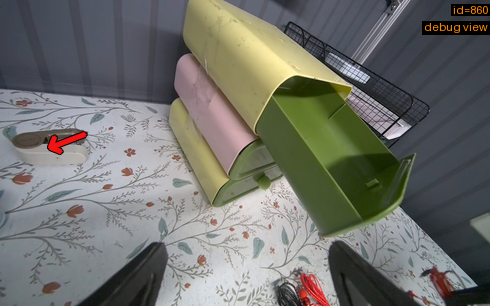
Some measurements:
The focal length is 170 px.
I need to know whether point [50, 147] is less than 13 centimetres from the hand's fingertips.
No.
